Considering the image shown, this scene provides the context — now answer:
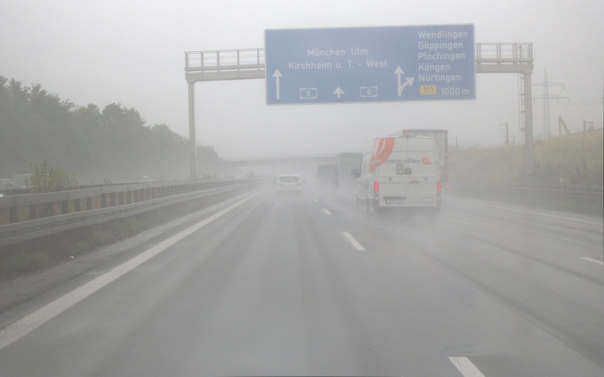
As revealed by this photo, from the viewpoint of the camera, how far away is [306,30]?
219 feet

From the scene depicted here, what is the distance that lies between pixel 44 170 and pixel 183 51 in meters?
46.6

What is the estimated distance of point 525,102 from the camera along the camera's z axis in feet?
216

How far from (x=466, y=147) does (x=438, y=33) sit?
7244 millimetres

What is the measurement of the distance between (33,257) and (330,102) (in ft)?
167

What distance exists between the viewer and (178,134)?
66.5 metres

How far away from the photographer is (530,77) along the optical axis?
65889 mm

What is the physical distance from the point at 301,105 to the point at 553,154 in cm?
1571

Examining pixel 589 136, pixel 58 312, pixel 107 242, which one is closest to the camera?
pixel 58 312

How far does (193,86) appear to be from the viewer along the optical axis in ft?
218

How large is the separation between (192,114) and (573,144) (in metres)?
23.4

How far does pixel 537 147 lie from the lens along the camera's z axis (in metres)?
66.1

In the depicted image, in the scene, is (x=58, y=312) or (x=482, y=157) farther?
(x=482, y=157)

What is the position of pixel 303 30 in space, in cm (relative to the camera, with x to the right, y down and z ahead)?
(18, -950, 6647)

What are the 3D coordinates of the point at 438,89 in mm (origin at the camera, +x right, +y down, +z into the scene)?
(8563, -5892, 66677)

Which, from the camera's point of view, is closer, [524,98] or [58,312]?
[58,312]

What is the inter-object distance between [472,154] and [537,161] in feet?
12.9

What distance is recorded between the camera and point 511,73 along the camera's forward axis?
66060mm

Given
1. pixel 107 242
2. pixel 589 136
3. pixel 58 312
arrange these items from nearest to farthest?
pixel 58 312, pixel 107 242, pixel 589 136

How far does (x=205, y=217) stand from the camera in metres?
66.6

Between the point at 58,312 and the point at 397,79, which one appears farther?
the point at 397,79

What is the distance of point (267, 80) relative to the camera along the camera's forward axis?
219 feet

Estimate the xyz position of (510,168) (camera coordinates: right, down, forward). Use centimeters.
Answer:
(1293, -100, 6630)
